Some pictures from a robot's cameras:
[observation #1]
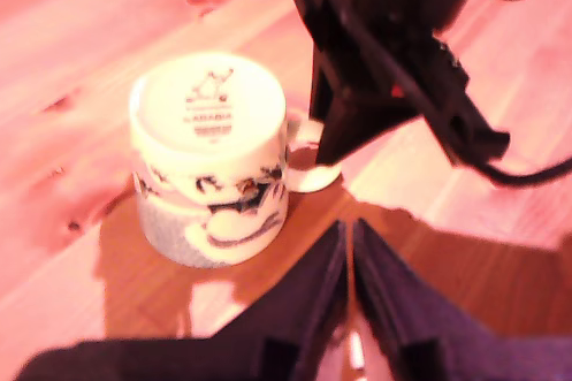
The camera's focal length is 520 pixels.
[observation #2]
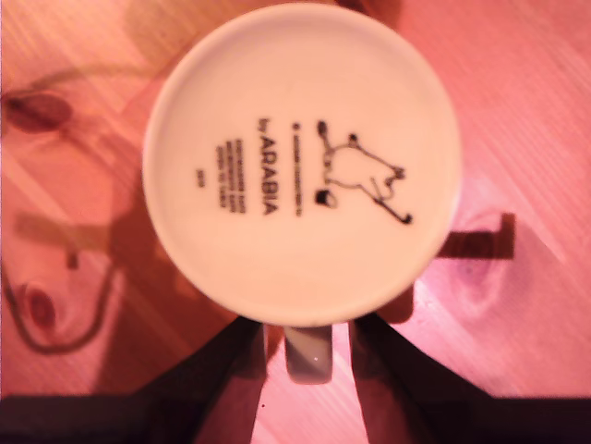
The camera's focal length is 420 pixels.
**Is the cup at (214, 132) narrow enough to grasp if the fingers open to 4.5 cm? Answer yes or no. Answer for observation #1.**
no

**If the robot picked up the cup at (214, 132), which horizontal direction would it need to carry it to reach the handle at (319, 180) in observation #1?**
right

